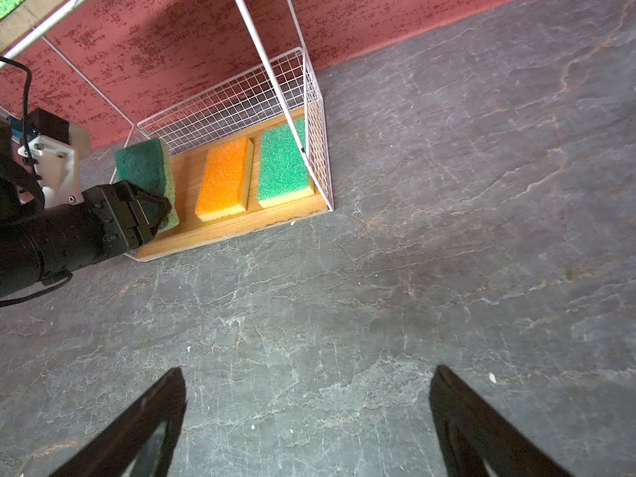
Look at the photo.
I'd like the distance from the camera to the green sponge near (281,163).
Roughly 33.4 centimetres
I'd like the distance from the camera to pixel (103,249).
Roughly 26.2 centimetres
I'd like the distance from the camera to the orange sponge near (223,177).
Roughly 36.0 centimetres
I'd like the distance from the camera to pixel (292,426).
Roughly 23.5 centimetres
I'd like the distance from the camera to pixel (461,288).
Roughly 24.2 centimetres
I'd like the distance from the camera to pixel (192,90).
Roughly 52.0 centimetres
